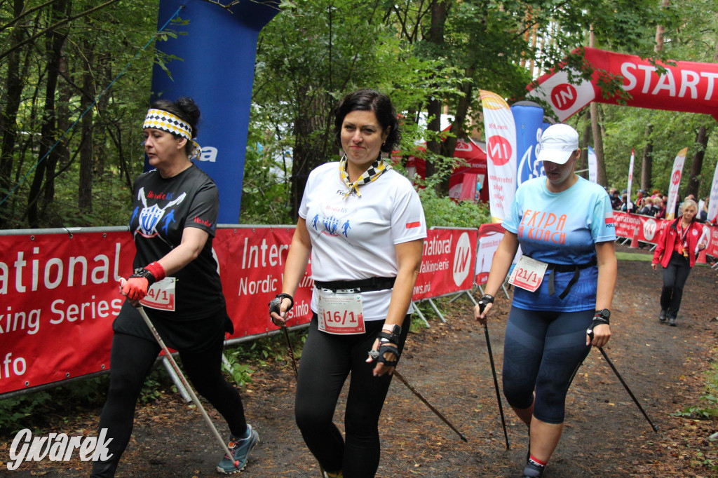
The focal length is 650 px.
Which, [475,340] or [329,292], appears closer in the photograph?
[329,292]

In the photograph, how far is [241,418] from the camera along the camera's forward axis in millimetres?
3961

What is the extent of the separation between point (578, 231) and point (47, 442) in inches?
141

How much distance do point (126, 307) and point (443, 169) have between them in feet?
46.1

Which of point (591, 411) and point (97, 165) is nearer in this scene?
point (591, 411)

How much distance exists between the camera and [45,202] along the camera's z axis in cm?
660

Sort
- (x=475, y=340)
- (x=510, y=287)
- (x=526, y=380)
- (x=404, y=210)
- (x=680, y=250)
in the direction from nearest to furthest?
(x=404, y=210) < (x=526, y=380) < (x=475, y=340) < (x=680, y=250) < (x=510, y=287)

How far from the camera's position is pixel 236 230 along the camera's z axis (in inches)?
232

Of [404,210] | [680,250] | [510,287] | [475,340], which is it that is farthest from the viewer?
[510,287]

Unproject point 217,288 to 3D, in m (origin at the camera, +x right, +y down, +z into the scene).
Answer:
(-0.79, 0.28, 3.64)

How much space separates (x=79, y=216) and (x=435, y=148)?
11.7 metres

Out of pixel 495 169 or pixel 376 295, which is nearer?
pixel 376 295

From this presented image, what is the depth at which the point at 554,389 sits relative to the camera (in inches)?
155

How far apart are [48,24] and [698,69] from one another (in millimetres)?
14720

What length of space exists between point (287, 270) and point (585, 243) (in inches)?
72.6

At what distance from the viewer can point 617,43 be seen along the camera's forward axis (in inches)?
578

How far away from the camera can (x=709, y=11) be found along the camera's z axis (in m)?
24.5

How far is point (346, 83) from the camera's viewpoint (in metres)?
8.43

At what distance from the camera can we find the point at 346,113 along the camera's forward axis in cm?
314

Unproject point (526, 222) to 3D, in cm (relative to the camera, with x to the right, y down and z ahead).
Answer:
(106, -10, 413)

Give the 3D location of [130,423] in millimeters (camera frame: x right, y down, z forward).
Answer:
(-1139, 920, 3242)

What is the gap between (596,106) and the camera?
118 feet

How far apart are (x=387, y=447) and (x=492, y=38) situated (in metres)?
13.6
